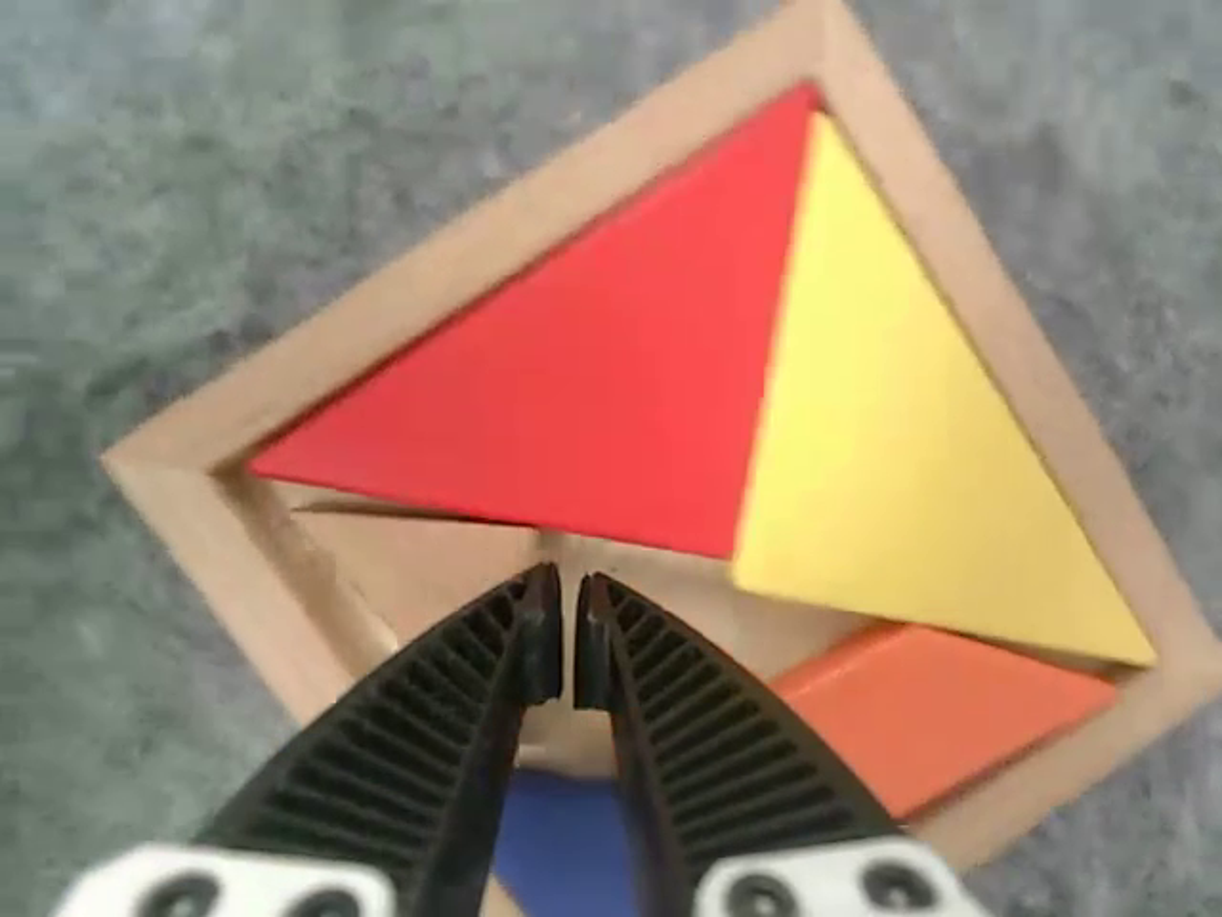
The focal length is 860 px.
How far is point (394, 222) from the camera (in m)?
0.134
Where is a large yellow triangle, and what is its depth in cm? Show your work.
Location: (902, 501)
Edge pixels: (737, 539), (991, 384)
Span in pixels = √((991 - 737)² + (539 - 384)²) = 298 px
Physical span ≈ 4.8 cm
Distance from the camera = focal length · physical span / span in pixels = 860 · 4.8 / 298 = 13.9 cm
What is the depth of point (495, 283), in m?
0.134
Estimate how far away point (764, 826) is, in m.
0.083
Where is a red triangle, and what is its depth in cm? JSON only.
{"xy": [583, 402], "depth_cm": 13.5}
